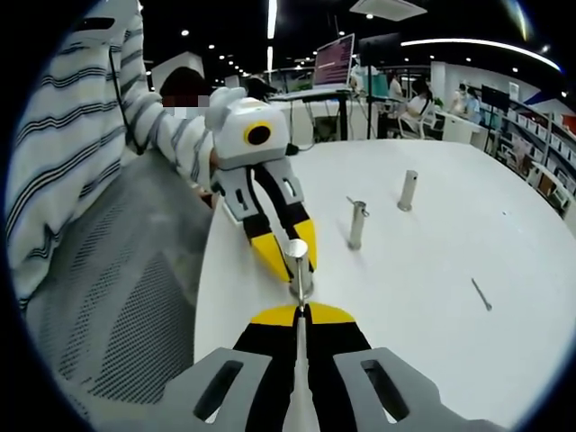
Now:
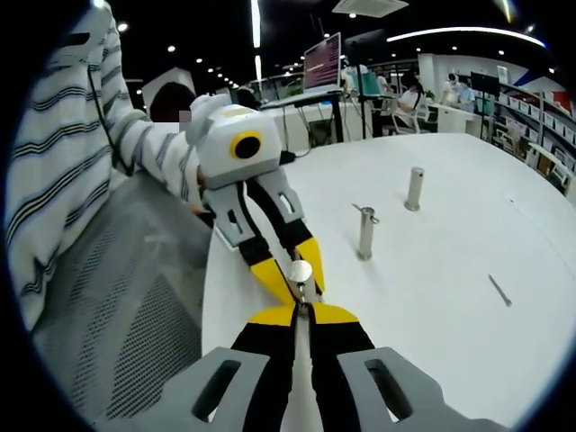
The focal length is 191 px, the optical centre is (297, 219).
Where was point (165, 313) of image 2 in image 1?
[163, 286]
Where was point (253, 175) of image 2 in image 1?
[261, 160]
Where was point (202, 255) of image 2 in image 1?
[202, 234]
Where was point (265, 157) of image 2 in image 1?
[273, 145]
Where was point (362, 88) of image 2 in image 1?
[371, 89]
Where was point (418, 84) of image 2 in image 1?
[429, 91]
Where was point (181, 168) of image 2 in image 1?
[195, 150]
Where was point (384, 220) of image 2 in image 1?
[376, 216]
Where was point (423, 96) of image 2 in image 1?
[431, 103]
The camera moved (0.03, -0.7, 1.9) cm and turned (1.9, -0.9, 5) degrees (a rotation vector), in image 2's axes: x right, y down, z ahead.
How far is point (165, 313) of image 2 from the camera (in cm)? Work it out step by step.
Same point in image 1: (163, 286)
Lens distortion: too large to triangulate
Depth: about 16.2 cm
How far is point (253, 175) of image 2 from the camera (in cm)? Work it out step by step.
Same point in image 1: (261, 160)
Lens distortion: small
With the camera's turn undone = (261, 160) rotated by (-1.9, 0.9, -5) degrees = (260, 170)
Parallax in x = 260 - 253 = 7 px, too small to triangulate
Depth: about 17.3 cm
